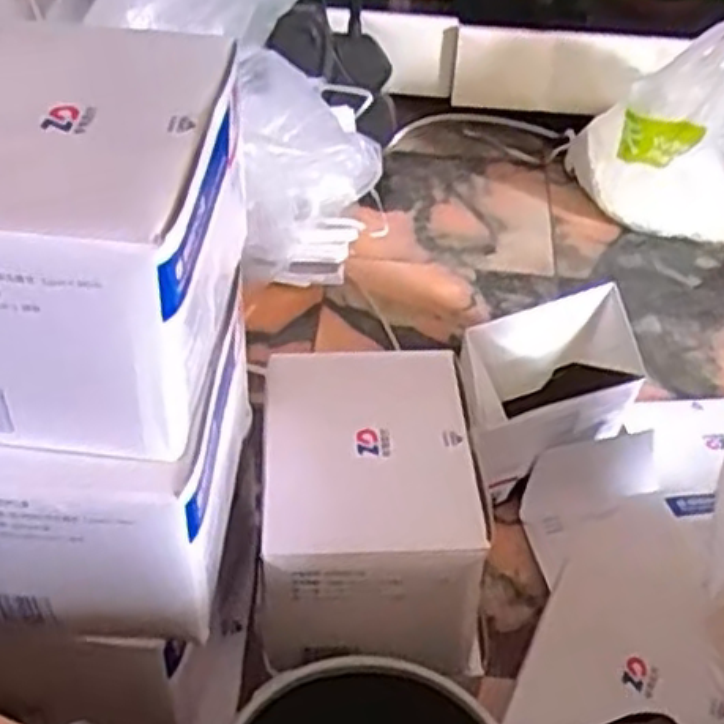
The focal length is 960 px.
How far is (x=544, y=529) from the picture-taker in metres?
1.246

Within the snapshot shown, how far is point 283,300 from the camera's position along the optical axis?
1560 mm

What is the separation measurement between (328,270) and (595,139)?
61.5 centimetres

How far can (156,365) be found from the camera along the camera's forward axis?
22.82 inches

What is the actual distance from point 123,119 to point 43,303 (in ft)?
0.503

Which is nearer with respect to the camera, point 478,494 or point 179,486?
point 179,486

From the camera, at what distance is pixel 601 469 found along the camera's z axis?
123.7 centimetres

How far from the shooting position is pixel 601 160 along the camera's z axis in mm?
1755

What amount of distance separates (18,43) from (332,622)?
0.524m

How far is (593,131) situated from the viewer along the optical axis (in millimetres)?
1844

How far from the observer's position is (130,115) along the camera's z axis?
2.047ft

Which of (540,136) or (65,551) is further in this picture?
(540,136)

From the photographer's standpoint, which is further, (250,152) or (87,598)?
(250,152)

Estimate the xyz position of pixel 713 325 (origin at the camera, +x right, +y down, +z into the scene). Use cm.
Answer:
(56.1, -5.9, 155.0)

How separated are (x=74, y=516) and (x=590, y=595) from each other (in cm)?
56.3

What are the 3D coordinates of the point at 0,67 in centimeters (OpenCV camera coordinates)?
(-24.1, -19.7, 62.8)

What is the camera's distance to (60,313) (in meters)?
0.547

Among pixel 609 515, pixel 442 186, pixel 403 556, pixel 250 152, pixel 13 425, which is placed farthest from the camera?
pixel 442 186

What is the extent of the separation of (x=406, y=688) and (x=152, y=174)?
517 millimetres

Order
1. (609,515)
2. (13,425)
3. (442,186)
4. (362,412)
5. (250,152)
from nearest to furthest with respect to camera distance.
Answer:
(13,425)
(362,412)
(609,515)
(250,152)
(442,186)

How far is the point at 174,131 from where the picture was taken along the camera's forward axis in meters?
0.608

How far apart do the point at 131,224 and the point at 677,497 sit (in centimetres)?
94.7

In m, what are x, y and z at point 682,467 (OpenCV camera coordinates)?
(0.422, 0.139, 1.289)
